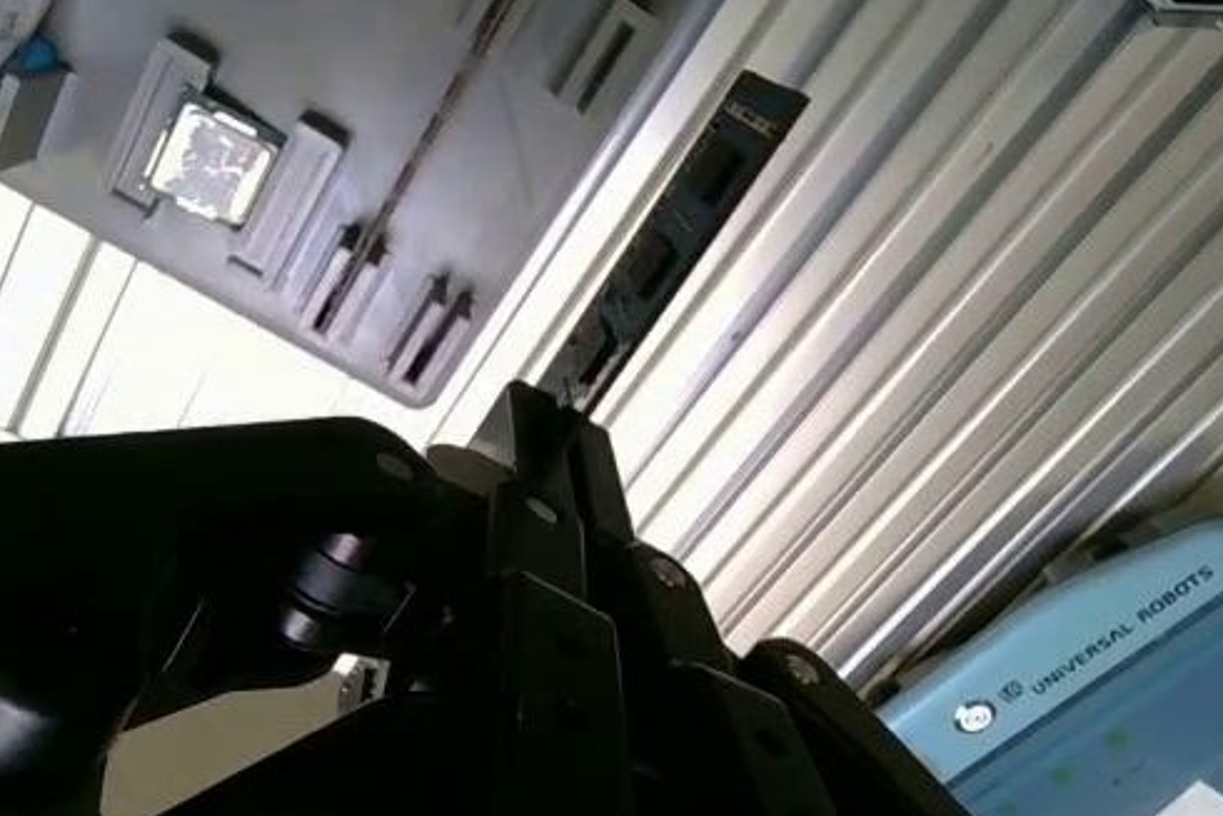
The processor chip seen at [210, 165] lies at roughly 322 millimeters from the camera.
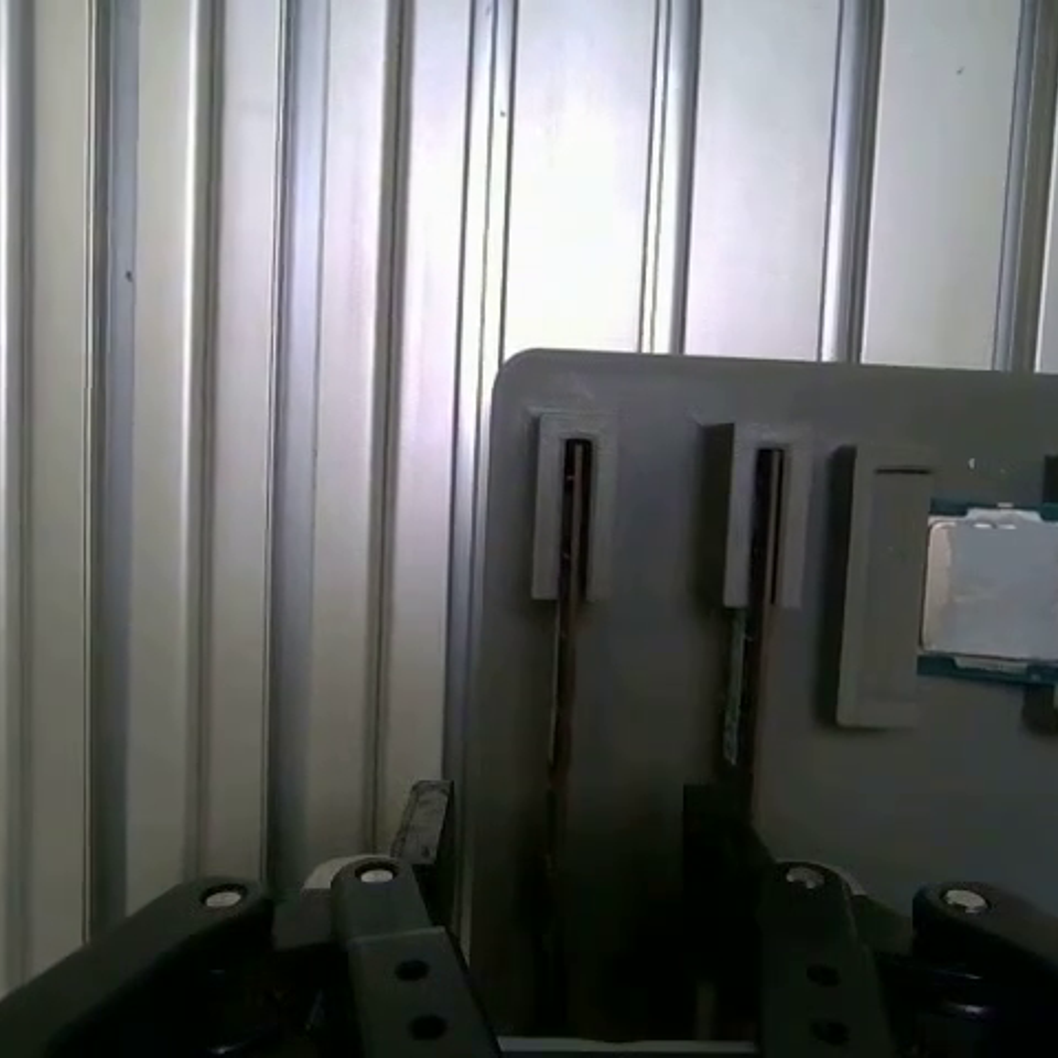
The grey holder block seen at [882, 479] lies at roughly 175 millimeters from the camera.
